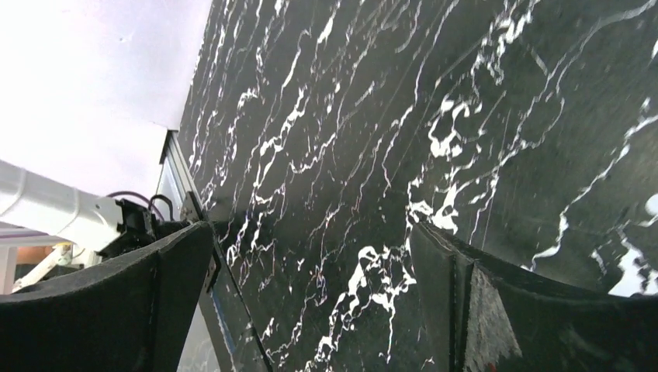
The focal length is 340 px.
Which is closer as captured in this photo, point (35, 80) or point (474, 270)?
point (474, 270)

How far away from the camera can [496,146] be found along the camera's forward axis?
0.209 m

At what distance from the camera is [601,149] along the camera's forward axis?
0.168 meters

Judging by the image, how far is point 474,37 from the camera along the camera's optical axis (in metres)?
0.223

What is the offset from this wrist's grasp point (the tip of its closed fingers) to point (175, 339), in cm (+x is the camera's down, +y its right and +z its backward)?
(3.3, -4.3, 3.8)

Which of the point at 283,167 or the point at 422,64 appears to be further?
the point at 283,167

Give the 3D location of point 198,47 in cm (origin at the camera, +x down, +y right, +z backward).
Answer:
(-28.5, -26.3, -67.1)

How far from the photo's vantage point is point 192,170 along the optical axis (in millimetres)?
640

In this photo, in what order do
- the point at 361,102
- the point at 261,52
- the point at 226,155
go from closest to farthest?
the point at 361,102
the point at 261,52
the point at 226,155

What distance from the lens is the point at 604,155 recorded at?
0.167 m

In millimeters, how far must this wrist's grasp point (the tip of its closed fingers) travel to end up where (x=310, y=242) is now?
201

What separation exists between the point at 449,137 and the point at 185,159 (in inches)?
22.80

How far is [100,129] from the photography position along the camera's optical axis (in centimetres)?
68.8

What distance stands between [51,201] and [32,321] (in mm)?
442

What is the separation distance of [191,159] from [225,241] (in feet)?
0.740

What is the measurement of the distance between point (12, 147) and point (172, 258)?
764 mm

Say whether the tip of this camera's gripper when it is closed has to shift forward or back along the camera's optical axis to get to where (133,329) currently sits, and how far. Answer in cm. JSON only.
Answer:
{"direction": "back", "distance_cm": 6.3}

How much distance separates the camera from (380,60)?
0.942 feet

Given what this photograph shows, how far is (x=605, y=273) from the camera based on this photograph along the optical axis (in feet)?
0.539

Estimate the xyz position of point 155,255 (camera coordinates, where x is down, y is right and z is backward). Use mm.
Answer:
(20, -52, -99)

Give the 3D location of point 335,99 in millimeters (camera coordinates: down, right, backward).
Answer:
(-88, 6, -330)

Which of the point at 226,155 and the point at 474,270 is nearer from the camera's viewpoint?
the point at 474,270

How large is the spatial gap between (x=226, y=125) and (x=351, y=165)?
0.976ft

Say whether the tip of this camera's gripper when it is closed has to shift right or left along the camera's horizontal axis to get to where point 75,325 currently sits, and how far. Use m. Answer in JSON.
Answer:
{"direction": "left", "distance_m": 0.042}

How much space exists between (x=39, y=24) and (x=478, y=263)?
0.741 metres

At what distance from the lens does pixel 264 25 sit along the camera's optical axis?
1.480ft

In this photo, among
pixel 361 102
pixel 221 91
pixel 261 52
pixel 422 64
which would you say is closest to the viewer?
pixel 422 64
